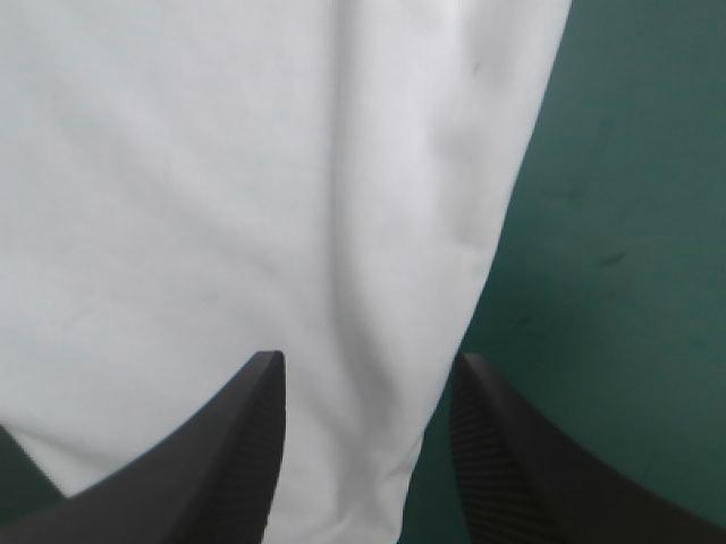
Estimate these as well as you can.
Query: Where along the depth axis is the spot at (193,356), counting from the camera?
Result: 198 millimetres.
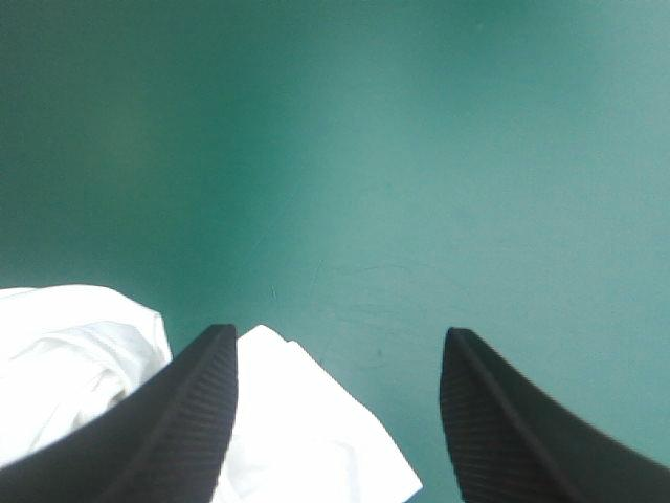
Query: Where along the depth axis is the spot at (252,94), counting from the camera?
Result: 373 millimetres.
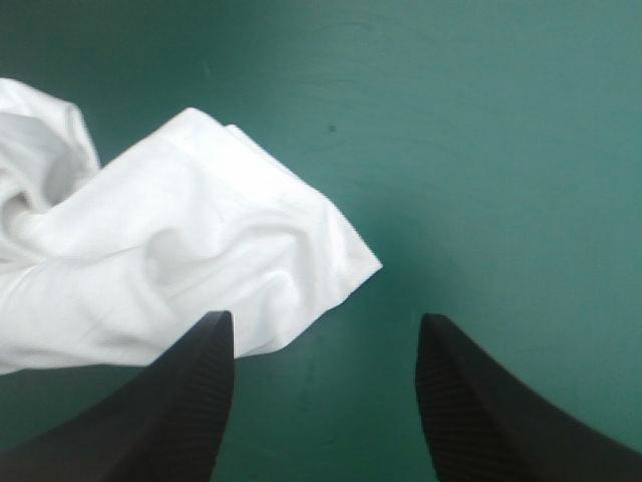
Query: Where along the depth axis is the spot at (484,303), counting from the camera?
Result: 242 millimetres.
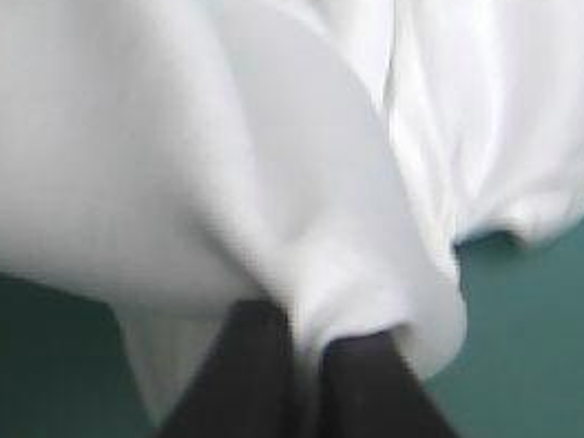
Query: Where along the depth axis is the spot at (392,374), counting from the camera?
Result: 102 millimetres.
